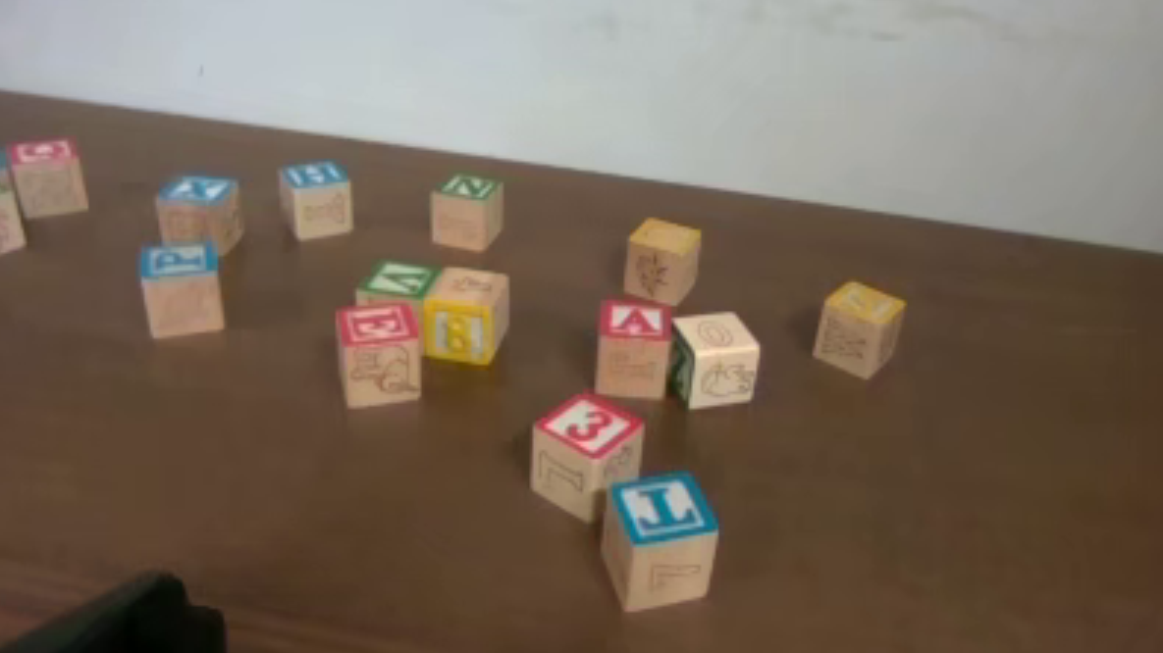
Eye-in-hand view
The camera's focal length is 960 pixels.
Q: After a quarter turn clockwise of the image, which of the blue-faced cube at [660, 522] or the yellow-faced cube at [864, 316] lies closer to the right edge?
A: the yellow-faced cube
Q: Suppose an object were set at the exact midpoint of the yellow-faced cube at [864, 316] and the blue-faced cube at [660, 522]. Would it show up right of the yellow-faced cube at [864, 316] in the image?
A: no
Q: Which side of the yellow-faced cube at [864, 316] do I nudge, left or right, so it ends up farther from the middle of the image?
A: left
